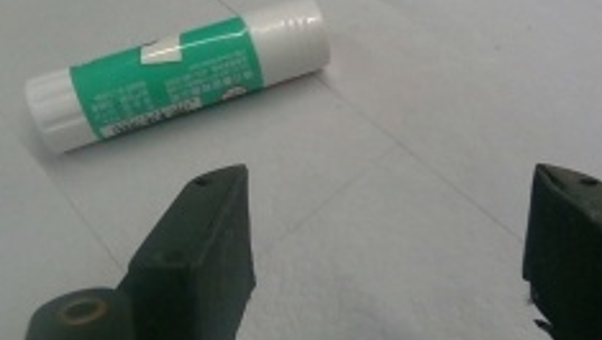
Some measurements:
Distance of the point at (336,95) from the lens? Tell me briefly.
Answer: Measured from the camera, the point at (336,95) is 197 mm away.
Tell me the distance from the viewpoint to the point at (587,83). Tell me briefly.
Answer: The point at (587,83) is at a depth of 194 mm.
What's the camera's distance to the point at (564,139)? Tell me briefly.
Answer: From the lens, the point at (564,139) is about 182 mm away.
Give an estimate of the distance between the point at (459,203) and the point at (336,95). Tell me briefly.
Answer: The 3D distance between the point at (459,203) and the point at (336,95) comes to 58 mm.
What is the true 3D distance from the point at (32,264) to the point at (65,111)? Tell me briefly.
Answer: Between the point at (32,264) and the point at (65,111), the distance is 46 mm.
